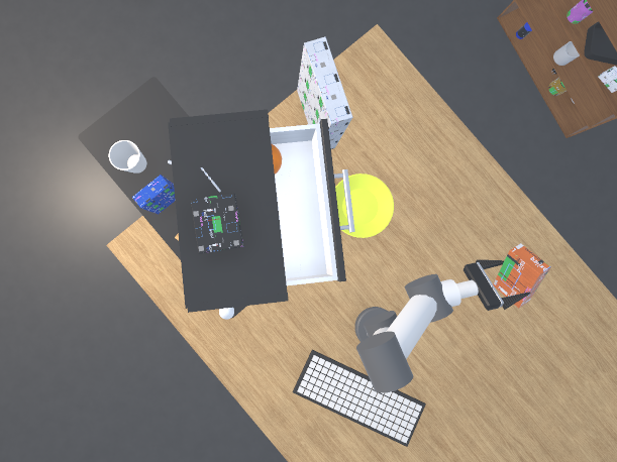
I'm trying to figure out if the cup at (x=127, y=156) or the box at (x=322, y=90) is closer to the camera. Which? box
What's the distance from my viewpoint to the plate at (x=366, y=205) in feet? Leave out the unit. 4.0
Less than 5 ft from the camera: is that where the point at (x=165, y=202) is? Return a boolean. true
depth of the point at (x=142, y=415)
Give it in feet. Leave out the unit. 6.1
What's the spatial distance between the box at (x=322, y=90) and the cup at (x=127, y=156) in feet? Leave out the unit. 2.0
